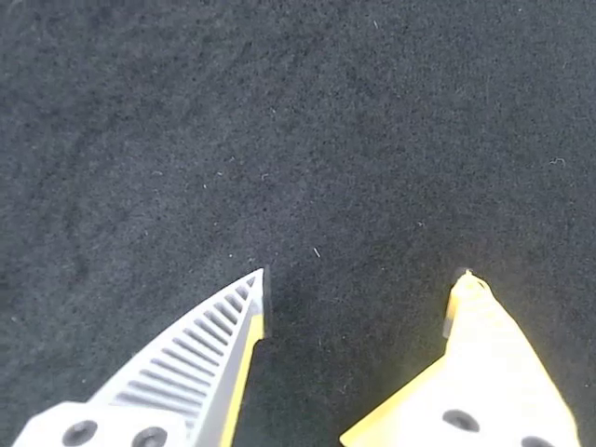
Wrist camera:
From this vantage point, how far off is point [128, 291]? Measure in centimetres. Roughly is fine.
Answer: Approximately 14 centimetres.
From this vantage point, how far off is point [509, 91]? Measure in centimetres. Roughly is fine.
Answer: Approximately 19 centimetres.
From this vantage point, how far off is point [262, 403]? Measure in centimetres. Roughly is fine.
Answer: Approximately 15 centimetres.
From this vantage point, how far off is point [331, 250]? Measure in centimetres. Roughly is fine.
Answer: Approximately 16 centimetres.
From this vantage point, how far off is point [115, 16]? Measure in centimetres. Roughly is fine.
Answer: Approximately 15 centimetres.
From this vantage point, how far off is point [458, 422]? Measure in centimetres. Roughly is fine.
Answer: Approximately 7 centimetres.
